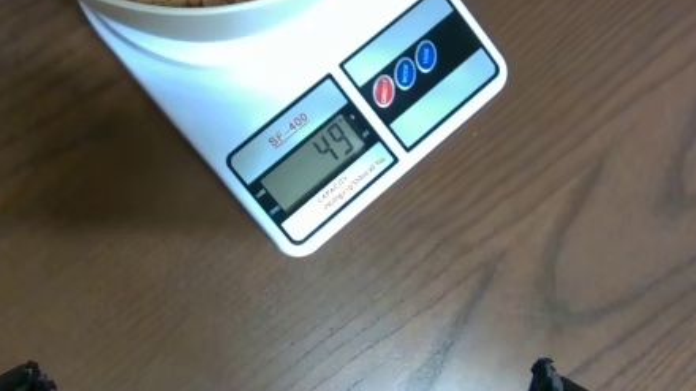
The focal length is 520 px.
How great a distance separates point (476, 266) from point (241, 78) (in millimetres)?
155

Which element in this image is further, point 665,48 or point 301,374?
point 665,48

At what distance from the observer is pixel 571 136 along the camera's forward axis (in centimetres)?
29.7

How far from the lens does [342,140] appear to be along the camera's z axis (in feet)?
0.841

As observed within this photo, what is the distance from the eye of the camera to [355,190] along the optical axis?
0.256 m

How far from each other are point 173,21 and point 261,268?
129 mm

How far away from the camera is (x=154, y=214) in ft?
0.827

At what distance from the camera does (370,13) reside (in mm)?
263

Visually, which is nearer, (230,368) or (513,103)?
(230,368)

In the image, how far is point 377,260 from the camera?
269mm

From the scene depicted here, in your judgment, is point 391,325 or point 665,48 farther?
point 665,48

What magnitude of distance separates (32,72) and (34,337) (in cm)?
13.5

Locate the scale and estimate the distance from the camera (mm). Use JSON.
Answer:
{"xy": [291, 94], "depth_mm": 251}

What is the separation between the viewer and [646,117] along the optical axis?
1.006ft

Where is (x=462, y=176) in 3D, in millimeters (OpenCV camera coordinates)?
(60, -10, 283)

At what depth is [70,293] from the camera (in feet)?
0.786

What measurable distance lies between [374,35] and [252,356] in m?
0.172

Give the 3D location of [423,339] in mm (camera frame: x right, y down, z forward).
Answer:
(38, 74, 267)
